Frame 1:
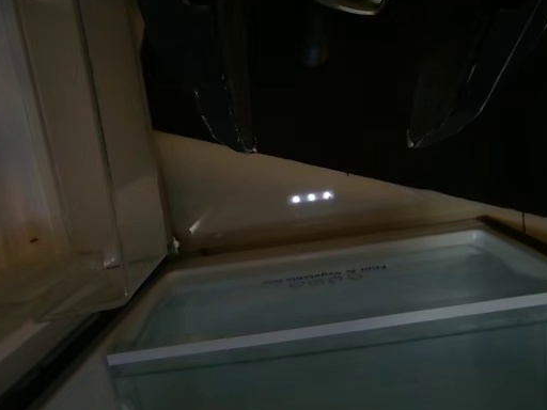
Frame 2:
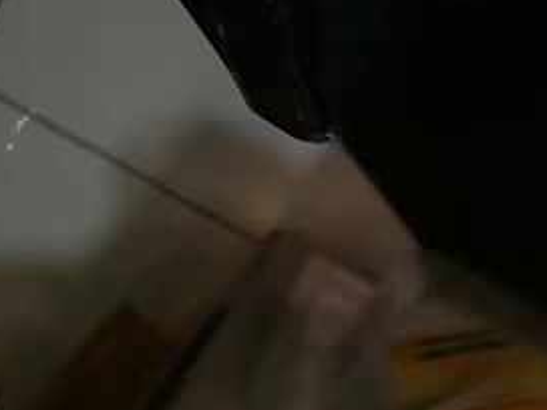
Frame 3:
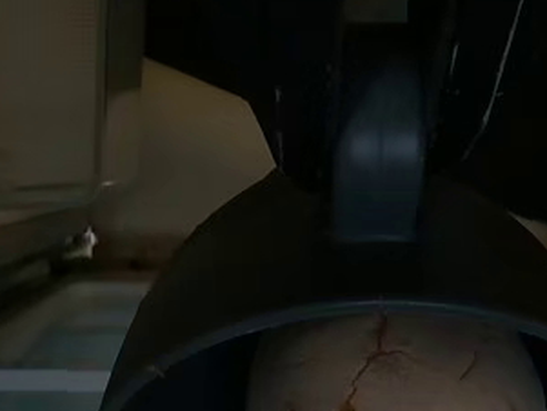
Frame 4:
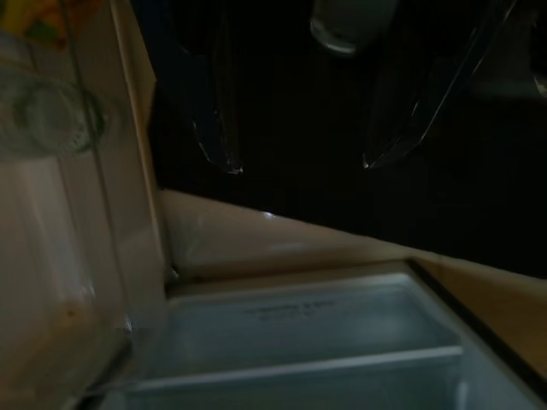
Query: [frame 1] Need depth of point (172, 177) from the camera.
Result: 66.5 cm
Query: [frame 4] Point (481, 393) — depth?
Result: 40.7 cm
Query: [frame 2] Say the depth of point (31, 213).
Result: 69.9 cm
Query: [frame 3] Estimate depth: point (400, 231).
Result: 8.9 cm
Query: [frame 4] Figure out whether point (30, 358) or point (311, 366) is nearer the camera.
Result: Point (30, 358)
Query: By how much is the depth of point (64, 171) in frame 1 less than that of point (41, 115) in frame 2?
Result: 31.6 cm
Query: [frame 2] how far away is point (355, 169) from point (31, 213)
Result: 27.0 cm
